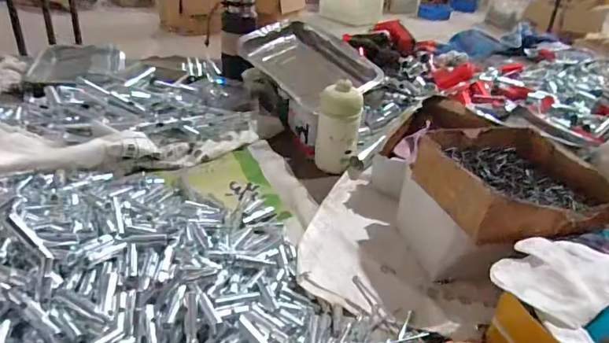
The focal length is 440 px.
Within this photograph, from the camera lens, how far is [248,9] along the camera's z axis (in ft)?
3.31

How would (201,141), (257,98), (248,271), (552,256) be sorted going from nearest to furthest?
(552,256) < (248,271) < (201,141) < (257,98)

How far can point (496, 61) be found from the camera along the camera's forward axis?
4.369ft

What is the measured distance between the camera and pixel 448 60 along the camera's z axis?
127.7 centimetres

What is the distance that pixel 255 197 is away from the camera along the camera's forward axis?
0.66 metres

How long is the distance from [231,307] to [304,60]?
0.59 metres

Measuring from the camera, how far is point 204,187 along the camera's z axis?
2.153ft

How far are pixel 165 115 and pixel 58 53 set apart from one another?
0.49m

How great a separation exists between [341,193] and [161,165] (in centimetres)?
27.9

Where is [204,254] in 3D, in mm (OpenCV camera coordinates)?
(-108, 89, 472)

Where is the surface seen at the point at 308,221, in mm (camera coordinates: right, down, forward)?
(6, 70, 616)

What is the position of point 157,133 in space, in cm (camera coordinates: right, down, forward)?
(-23.7, -6.2, 70.8)

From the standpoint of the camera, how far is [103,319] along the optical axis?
1.180 feet

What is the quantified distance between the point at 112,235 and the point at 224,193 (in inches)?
8.82

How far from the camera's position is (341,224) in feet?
2.01

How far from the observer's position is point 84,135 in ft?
2.17

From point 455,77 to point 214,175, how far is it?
641mm

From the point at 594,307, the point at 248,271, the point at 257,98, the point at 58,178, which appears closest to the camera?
the point at 594,307

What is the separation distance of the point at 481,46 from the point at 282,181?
1504mm

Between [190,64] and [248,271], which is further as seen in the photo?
[190,64]

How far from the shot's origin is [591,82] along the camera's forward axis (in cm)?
117.3

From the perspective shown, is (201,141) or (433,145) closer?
(433,145)

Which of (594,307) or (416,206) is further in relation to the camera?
(416,206)
